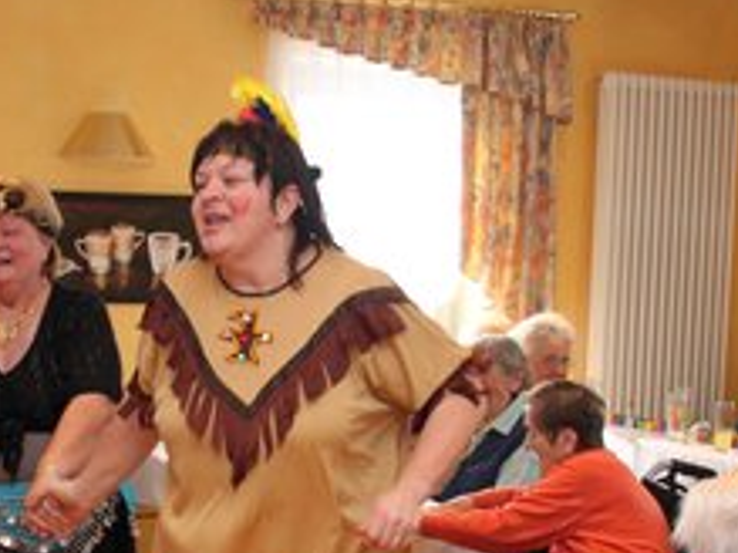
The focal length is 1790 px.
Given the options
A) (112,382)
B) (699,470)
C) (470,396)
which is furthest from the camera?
(699,470)

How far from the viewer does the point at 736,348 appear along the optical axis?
8671mm

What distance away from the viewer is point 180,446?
2995 mm

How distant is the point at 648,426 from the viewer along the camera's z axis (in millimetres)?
7761

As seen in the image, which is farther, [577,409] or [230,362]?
[577,409]

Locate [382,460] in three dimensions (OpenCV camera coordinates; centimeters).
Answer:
(2, 31, 301)

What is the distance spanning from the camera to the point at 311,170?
10.2ft

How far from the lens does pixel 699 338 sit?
8.43m

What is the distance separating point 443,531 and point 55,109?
3879 millimetres

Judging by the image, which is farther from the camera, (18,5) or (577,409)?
(18,5)

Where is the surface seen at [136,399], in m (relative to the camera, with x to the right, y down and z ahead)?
(-0.42, 0.22, 3.21)

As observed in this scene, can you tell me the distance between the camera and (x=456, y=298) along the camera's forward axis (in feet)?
25.9

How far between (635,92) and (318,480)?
220 inches

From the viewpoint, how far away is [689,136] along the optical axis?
8371 mm

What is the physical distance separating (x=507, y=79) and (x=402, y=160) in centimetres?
59

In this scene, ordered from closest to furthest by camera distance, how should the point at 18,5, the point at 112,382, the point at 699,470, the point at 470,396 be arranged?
1. the point at 470,396
2. the point at 112,382
3. the point at 699,470
4. the point at 18,5

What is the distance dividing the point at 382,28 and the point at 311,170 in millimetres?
4657

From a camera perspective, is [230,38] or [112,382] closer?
[112,382]

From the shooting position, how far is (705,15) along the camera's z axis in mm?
8524

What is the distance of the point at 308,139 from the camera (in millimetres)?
7616

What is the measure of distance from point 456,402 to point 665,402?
5.52m

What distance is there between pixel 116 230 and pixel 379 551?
4.42 meters

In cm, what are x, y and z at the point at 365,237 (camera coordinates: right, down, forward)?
(-2, -17, 777)
